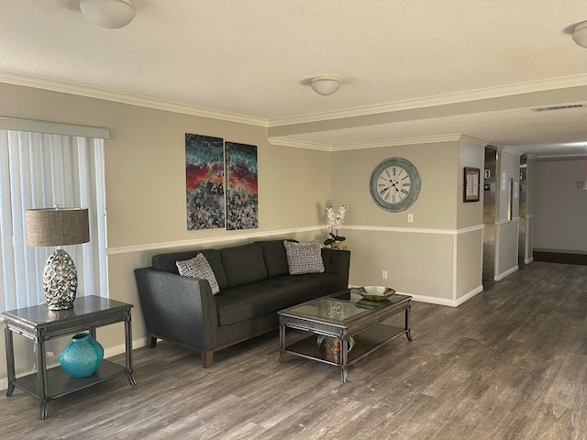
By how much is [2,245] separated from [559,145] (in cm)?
739

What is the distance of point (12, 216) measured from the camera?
329cm

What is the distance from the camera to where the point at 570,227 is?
10.2 metres

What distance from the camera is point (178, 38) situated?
100 inches

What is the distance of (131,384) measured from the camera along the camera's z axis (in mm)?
3373

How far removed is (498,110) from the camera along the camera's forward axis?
149 inches

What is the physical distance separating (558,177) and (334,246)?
718 cm

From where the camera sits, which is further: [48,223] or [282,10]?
[48,223]

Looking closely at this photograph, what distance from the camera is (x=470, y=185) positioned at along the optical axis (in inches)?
230

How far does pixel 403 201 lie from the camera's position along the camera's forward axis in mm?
5957

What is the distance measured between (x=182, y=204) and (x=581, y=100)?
11.9 ft

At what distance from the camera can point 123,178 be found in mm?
3984

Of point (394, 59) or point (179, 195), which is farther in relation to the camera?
point (179, 195)

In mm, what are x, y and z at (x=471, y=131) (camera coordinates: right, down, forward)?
(2061, -1023, 5055)

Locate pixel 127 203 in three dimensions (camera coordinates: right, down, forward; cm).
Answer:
(-152, -16, 403)

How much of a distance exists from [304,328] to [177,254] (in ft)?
4.72

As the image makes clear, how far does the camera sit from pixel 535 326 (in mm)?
4730

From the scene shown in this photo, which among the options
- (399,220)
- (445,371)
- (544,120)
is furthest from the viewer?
(399,220)

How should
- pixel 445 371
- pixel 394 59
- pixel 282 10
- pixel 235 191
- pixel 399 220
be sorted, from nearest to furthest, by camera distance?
pixel 282 10 → pixel 394 59 → pixel 445 371 → pixel 235 191 → pixel 399 220

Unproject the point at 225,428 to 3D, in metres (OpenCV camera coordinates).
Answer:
(-0.43, 1.31, 2.75)

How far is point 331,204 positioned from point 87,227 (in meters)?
4.08

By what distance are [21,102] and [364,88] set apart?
2704 millimetres

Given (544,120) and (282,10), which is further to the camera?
(544,120)
